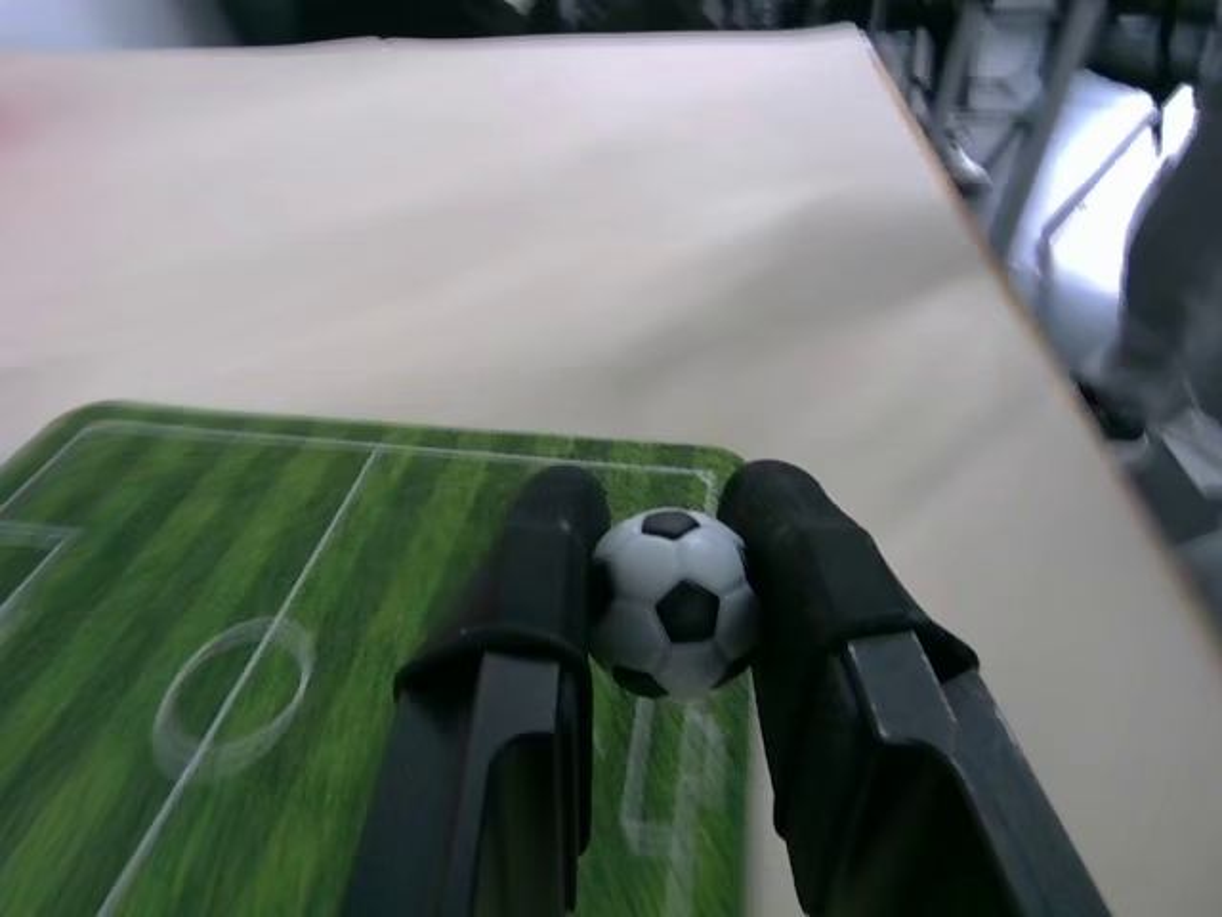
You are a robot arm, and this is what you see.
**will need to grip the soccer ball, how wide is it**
16 mm

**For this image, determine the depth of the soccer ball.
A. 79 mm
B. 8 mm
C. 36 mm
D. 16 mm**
A

